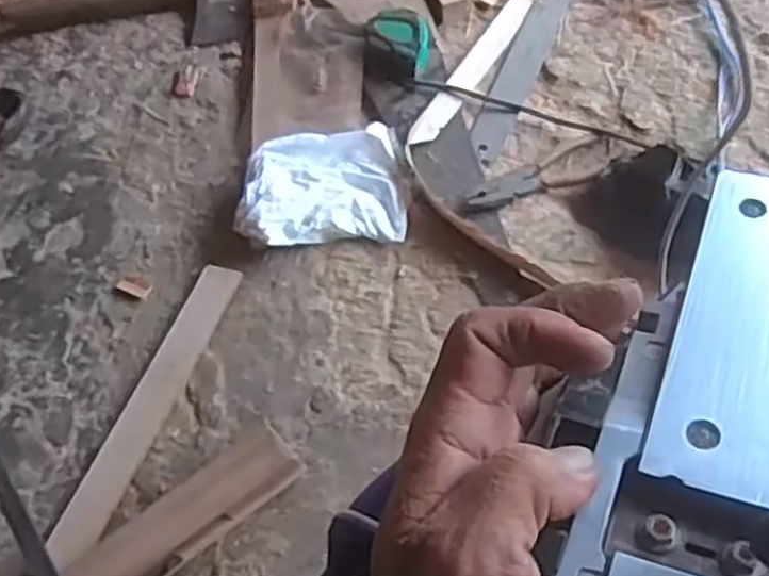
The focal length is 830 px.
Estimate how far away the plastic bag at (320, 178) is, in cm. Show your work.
Opposite edges: (235, 212), (406, 211)
Actual size ≈ 17.0 cm
Size in pixels = sqrt((406 - 235)^2 + (212 - 211)^2) = 171 px
Distance from the camera = focal length * actual size / size in pixels = 830 * 17.0 / 171 = 82.5 cm
